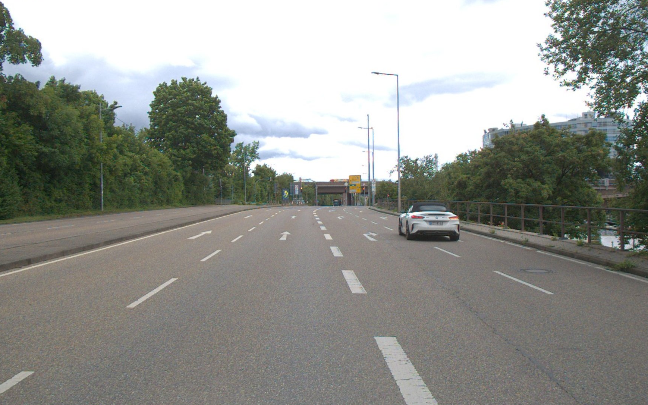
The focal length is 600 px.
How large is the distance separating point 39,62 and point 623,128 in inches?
1215

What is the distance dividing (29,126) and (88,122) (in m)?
9.78

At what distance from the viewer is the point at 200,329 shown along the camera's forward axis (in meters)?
6.99

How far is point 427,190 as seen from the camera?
51.9 metres

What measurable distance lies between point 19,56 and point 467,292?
31.3m

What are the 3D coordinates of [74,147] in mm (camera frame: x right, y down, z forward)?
(-15101, -3156, 36530)

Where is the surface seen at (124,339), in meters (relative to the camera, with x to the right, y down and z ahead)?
(-2.15, 1.41, 6.54)

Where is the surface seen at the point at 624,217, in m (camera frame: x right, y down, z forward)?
(8.42, 0.40, 16.79)

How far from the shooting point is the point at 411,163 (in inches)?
2658

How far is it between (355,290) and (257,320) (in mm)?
2823

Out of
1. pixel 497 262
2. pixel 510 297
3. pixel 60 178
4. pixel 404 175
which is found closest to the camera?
pixel 510 297

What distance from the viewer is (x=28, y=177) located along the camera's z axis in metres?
34.9

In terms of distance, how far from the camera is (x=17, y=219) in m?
33.4

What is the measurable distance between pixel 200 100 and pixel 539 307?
71.4 meters

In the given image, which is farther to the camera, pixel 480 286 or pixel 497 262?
pixel 497 262

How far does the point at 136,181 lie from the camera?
57.7m

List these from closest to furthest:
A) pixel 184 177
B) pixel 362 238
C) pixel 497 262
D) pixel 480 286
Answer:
pixel 480 286 < pixel 497 262 < pixel 362 238 < pixel 184 177

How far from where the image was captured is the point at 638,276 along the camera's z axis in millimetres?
11995

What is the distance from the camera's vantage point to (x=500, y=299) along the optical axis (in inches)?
360

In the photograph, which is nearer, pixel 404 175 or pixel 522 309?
pixel 522 309

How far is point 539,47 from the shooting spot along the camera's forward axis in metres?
16.5

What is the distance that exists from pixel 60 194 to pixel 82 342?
120 ft

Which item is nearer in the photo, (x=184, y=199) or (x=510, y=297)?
(x=510, y=297)
